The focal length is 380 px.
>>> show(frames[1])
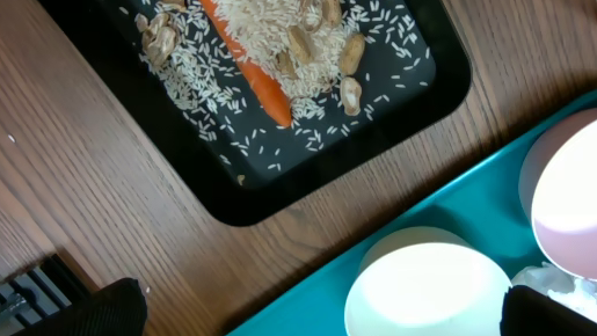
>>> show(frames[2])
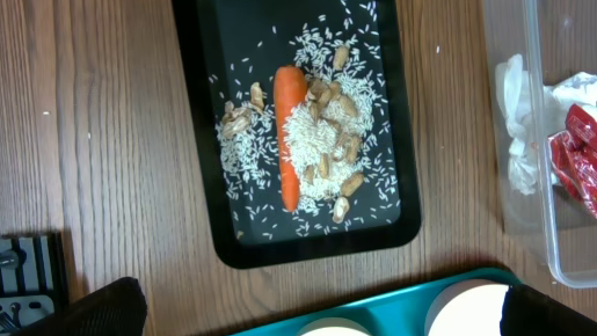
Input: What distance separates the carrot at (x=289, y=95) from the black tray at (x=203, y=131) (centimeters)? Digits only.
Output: 9.2
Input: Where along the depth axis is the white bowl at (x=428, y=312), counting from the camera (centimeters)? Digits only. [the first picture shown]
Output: 30.3
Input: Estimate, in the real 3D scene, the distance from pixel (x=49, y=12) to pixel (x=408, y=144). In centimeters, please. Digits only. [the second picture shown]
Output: 36.0
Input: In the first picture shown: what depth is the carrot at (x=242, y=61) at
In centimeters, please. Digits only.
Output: 23.2
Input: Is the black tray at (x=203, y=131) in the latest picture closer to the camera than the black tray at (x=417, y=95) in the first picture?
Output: No.
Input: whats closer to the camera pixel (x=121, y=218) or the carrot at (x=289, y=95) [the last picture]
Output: carrot at (x=289, y=95)
